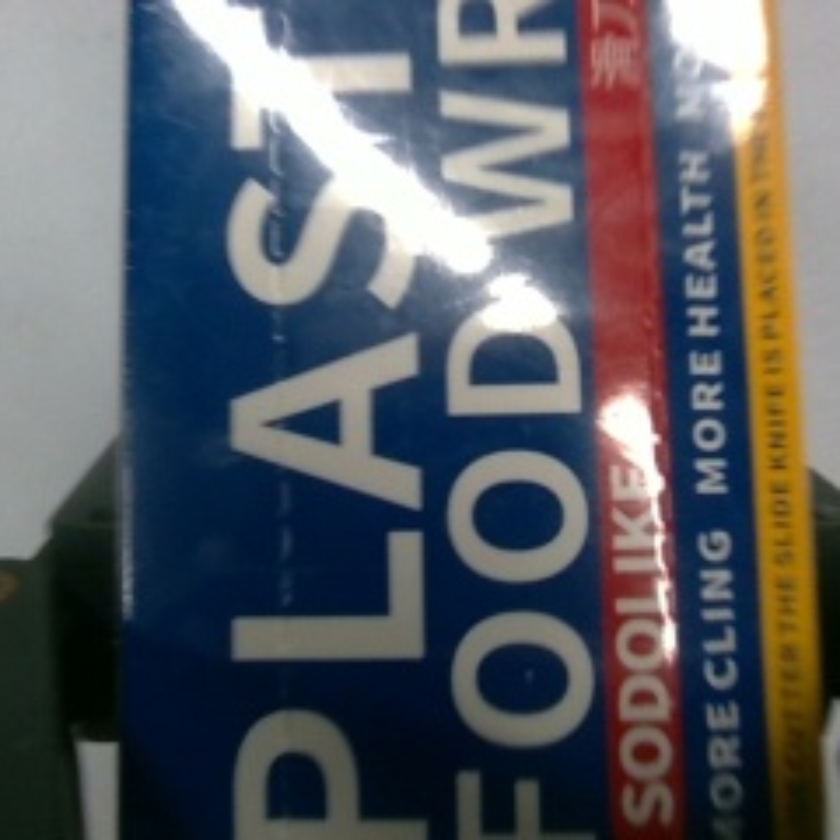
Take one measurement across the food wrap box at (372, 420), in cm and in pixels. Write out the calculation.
Real size ≈ 4.9 cm
Edge pixels: (127, 420), (799, 420)
Apparent size = 799 - 127 = 672 px
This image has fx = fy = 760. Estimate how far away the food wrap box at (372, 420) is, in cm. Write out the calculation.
Depth = focal length * real size / apparent size = 760 * 4.9 / 672 = 5.5 cm
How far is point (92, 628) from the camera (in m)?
0.07
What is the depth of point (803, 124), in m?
0.12
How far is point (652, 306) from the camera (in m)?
0.06
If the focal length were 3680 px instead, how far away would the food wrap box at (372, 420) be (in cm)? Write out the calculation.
Depth = focal length * real size / apparent size = 3680 * 4.9 / 672 = 26.8 cm
